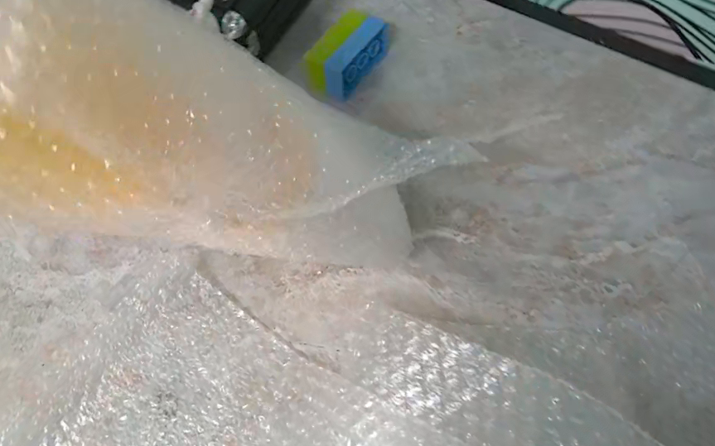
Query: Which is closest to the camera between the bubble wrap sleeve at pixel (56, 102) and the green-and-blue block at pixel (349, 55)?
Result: the bubble wrap sleeve
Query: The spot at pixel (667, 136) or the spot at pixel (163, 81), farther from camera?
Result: the spot at pixel (667, 136)
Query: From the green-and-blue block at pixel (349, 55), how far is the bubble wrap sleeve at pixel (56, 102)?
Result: 33.8 centimeters
